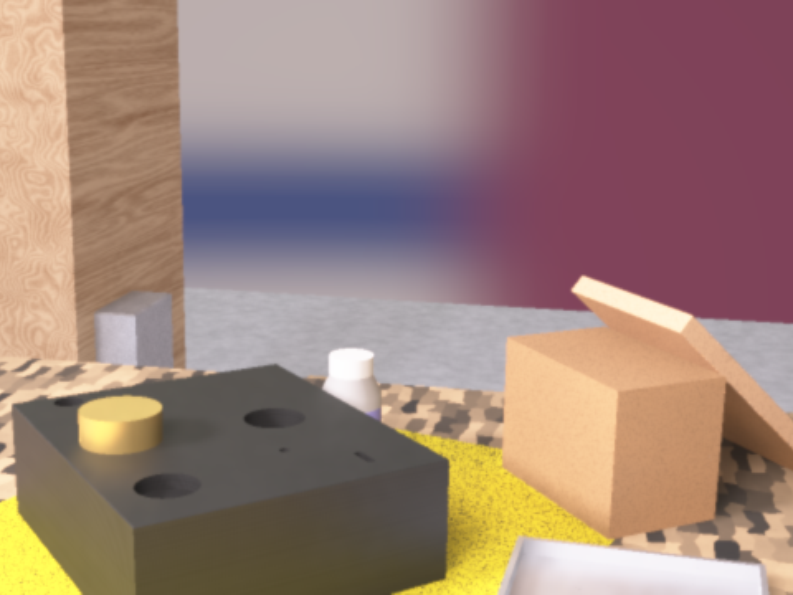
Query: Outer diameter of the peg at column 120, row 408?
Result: approx. 5 centimetres
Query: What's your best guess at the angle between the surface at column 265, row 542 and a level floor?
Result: approx. 90°
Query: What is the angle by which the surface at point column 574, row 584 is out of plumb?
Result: approx. 90°
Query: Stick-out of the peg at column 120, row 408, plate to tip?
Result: approx. 2 centimetres
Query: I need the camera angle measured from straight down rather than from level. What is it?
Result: approx. 77°
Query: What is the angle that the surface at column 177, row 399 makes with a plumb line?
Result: approx. 90°
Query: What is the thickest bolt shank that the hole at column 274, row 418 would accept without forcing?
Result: approx. 4 centimetres
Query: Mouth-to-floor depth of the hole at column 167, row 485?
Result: approx. 1 centimetre
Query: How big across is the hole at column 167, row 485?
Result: approx. 4 centimetres
